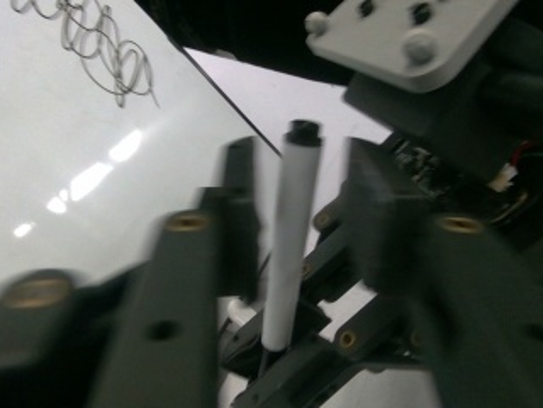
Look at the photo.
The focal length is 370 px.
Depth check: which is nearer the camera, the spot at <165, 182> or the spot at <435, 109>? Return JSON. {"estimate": "spot at <435, 109>"}
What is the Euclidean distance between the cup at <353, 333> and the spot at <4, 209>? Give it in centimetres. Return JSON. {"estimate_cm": null}
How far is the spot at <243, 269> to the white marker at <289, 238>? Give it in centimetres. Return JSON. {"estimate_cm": 2.0}
